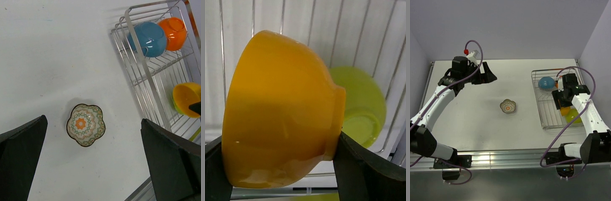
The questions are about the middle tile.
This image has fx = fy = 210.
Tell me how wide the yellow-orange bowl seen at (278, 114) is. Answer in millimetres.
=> 65 millimetres
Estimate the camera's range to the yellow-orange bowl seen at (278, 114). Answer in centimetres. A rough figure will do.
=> 10 centimetres
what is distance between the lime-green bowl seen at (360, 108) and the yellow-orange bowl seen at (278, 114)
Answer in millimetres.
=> 138 millimetres
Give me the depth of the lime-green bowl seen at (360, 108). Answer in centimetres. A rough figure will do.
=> 22 centimetres
